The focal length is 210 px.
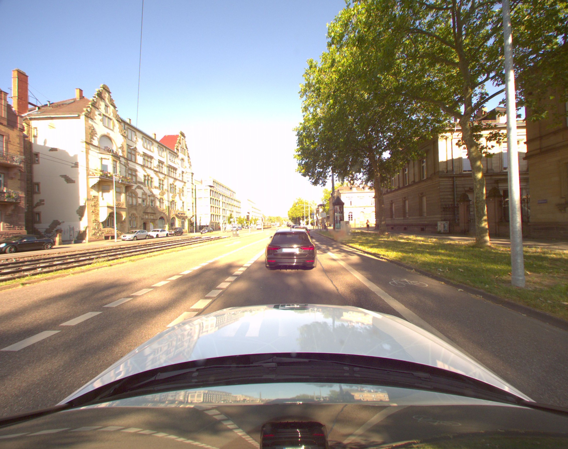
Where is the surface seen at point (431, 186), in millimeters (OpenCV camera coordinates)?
(14233, -3614, 21073)

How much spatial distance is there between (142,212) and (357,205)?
52.7m

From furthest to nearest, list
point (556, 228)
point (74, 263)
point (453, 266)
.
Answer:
1. point (556, 228)
2. point (74, 263)
3. point (453, 266)

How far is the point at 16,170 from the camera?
19.8 meters

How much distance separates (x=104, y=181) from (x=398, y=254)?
1433 inches

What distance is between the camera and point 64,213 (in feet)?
88.7

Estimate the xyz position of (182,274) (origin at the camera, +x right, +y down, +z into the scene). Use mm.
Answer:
(-3399, 1624, 6836)

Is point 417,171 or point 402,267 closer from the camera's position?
point 402,267

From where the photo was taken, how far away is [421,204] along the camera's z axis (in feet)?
75.5

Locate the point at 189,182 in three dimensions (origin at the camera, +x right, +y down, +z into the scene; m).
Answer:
(-24.77, -10.16, 53.38)

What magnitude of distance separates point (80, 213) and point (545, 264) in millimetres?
39534

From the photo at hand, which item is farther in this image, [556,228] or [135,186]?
[135,186]

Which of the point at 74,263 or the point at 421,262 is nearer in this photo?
the point at 421,262

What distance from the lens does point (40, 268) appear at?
9.06 m

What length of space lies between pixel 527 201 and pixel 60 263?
2640 cm

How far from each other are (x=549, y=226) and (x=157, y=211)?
4965 centimetres

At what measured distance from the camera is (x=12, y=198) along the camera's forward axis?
19.3 metres

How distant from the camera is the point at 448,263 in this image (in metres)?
6.76

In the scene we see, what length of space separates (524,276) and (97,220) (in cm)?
3889

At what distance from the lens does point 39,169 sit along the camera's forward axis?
27082 millimetres

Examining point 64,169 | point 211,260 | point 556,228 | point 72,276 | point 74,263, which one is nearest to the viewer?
point 72,276

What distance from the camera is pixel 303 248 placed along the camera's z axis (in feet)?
23.0

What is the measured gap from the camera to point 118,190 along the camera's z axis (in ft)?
102
